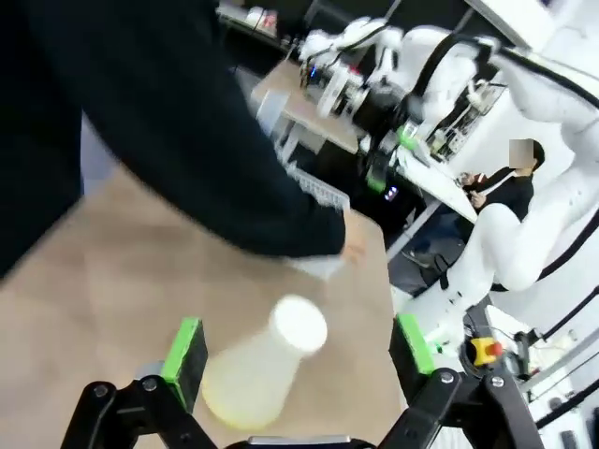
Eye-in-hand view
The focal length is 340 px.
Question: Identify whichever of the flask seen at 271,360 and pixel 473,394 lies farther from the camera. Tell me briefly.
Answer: The flask seen at 271,360, by depth.

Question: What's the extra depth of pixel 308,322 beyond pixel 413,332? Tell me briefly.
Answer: Depth difference is 17.8 centimeters.

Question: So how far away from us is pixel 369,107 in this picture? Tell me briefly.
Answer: Roughly 50.0 centimeters.

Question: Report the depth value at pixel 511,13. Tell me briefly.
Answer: 285.8 centimeters, roughly.

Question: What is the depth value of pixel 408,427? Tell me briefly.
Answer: Depth: 7.4 centimeters.

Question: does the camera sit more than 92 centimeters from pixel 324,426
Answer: Nope

